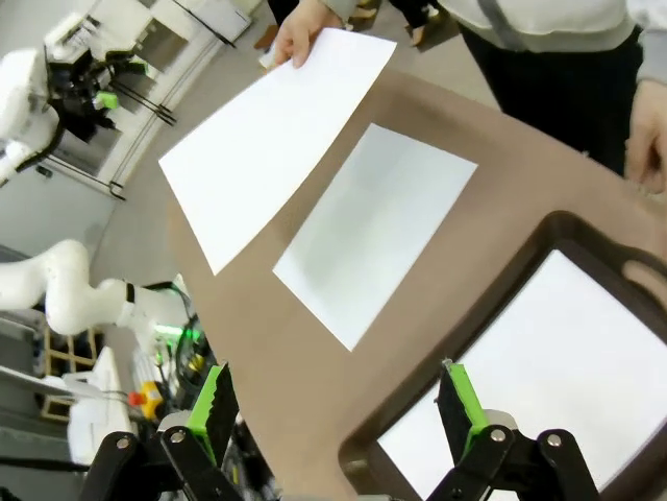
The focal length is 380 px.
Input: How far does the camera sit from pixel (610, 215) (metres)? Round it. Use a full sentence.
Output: The estimated depth of pixel (610, 215) from the camera is 0.33 m.
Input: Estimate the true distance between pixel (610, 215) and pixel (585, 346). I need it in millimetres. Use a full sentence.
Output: The actual distance between pixel (610, 215) and pixel (585, 346) is close to 148 mm.
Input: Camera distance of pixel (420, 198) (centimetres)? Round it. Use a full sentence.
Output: The camera sees pixel (420, 198) at a depth of 49 cm.
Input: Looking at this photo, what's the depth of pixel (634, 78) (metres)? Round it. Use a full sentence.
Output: The camera sees pixel (634, 78) at a depth of 0.42 m.
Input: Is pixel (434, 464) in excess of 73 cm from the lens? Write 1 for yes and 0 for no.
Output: 0
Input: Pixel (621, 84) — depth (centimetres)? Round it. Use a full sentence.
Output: Relative to the camera, pixel (621, 84) sits at a depth of 43 cm.
